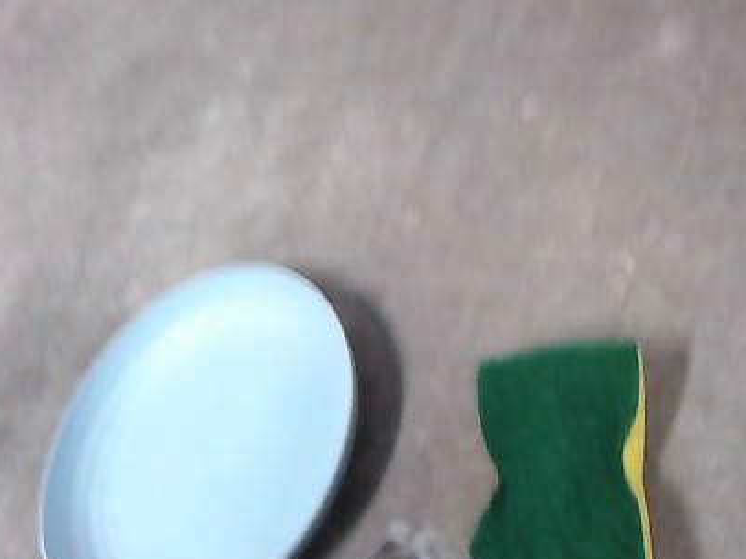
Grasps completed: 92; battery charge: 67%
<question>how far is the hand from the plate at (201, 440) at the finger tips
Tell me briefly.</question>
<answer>32.8 centimetres, roughly.</answer>
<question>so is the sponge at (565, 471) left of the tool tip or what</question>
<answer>No.</answer>
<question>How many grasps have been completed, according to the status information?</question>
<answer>According to the status information, 92 grasps have been completed.</answer>
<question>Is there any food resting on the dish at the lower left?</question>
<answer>No, there is none.</answer>
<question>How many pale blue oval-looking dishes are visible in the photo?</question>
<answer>One dish.</answer>
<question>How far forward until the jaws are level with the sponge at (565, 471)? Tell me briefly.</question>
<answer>About 15.6 centimetres.</answer>
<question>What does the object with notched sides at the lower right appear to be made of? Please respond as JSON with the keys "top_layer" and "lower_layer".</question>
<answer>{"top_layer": "abrasive scouring fibre", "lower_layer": "foam"}</answer>
